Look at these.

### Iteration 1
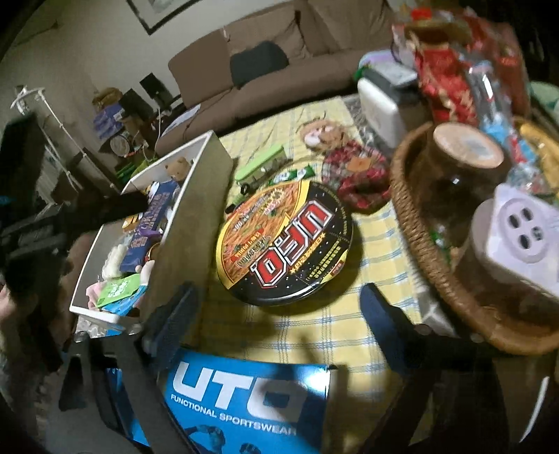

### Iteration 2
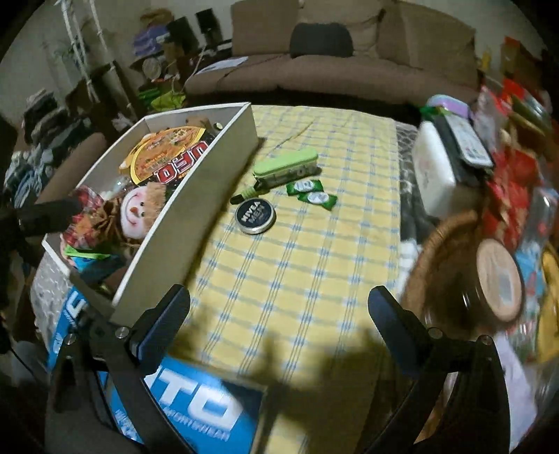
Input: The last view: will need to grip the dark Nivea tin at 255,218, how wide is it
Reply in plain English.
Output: I'd estimate 5.6cm.
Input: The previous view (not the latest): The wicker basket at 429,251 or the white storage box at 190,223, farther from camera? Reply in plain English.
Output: the white storage box
